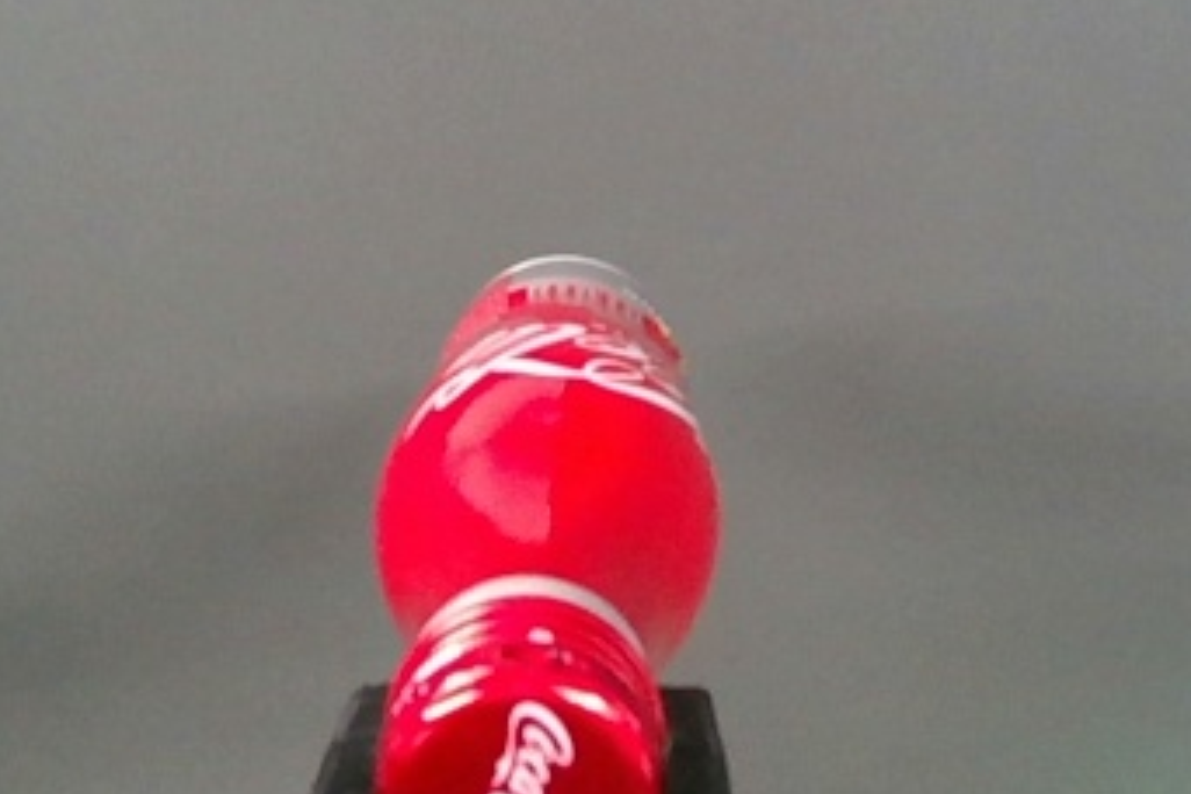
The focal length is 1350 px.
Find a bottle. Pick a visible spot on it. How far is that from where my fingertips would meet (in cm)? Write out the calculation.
Where the fingertips would meet: at (516, 763), depth ≈ 15.5 cm
Bottle: at (551, 489), depth ≈ 16.9 cm
Forward = object depth − fingertip depth = 16.9 − 15.5 = 1.4 cm
Right of the fingertips ≈ 0.4 cm
Down from the fingertips ≈ -3.0 cm
Total distance = √(forward² + right² + down²) = √(1.4² + 0.4² + (-3.0)²) = 3.3 cm
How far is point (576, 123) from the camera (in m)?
0.467
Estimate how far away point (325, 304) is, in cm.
47.2
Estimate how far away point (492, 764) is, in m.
0.125
